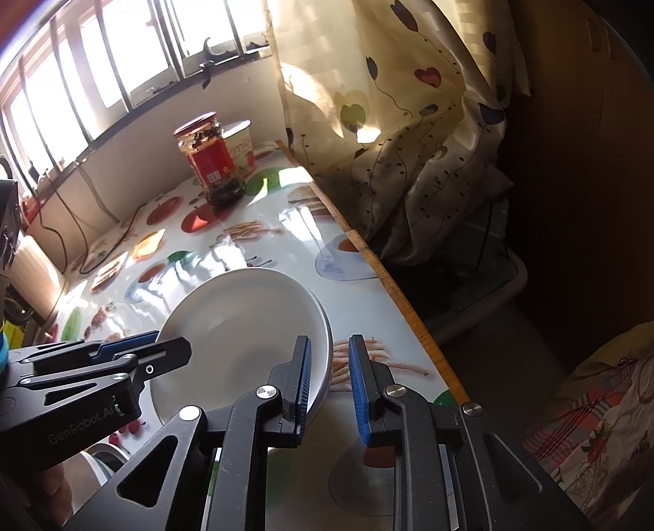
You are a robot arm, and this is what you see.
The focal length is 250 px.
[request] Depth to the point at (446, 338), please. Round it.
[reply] 51cm
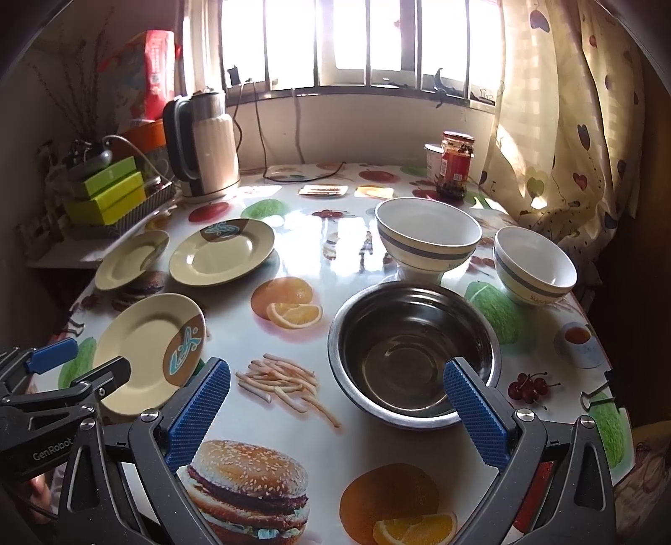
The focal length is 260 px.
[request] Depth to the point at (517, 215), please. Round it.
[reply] 52cm
